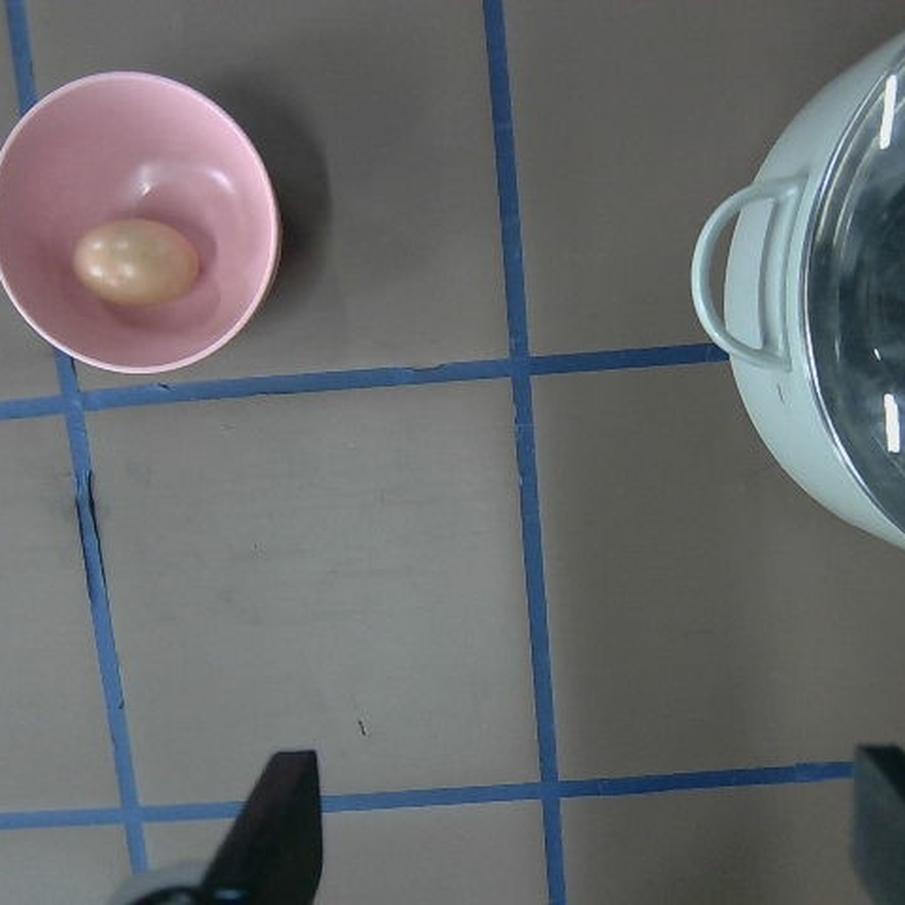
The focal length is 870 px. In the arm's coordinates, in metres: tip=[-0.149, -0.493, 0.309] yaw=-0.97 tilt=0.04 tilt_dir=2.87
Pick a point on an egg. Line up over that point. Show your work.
Egg: at (132, 263)
Going straight down, the gripper lands at: (553, 487)
Error right in the image ≈ -0.202 m
Error up in the image ≈ 0.116 m
Image right, in the arm's axes = (cos(yaw), sin(yaw)) = (cos(-0.97), sin(-0.97)) = (0.565, -0.825)
Image up, in the arm's axes = (-sin(yaw), cos(yaw)) = (0.825, 0.565)
Move = error right * image right + error up * image up = -0.202 * (0.565, -0.825) + 0.116 * (0.825, 0.565) = (-0.018, 0.232) m
Goal = tip + move = (-0.149, -0.493) + (-0.018, 0.232) = (-0.167, -0.261) m
Length of the move = sqrt((-0.018)^2 + 0.232^2) = 0.233 m
Already lined up (within 0.02 m)? 0.233 >= 0.02, so no
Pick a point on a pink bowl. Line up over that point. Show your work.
Pink bowl: at (115, 146)
Going straight down, the gripper lands at: (553, 487)
Error right in the image ≈ -0.213 m
Error up in the image ≈ 0.174 m
Image right, in the arm's axes = (cos(yaw), sin(yaw)) = (cos(-0.97), sin(-0.97)) = (0.565, -0.825)
Image up, in the arm's axes = (-sin(yaw), cos(yaw)) = (0.825, 0.565)
Move = error right * image right + error up * image up = -0.213 * (0.565, -0.825) + 0.174 * (0.825, 0.565) = (0.023, 0.274) m
Goal = tip + move = (-0.149, -0.493) + (0.023, 0.274) = (-0.126, -0.219) m
Length of the move = sqrt(0.023^2 + 0.274^2) = 0.275 m
Already lined up (within 0.02 m)? 0.275 >= 0.02, so no
